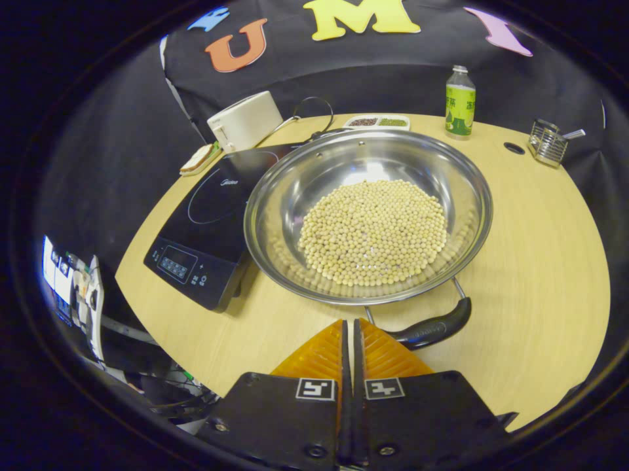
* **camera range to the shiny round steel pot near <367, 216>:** 25 cm.
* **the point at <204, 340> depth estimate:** 23 cm.
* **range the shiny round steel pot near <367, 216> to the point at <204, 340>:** 30 cm.
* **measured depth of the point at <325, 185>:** 30 cm.
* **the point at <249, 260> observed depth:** 26 cm.
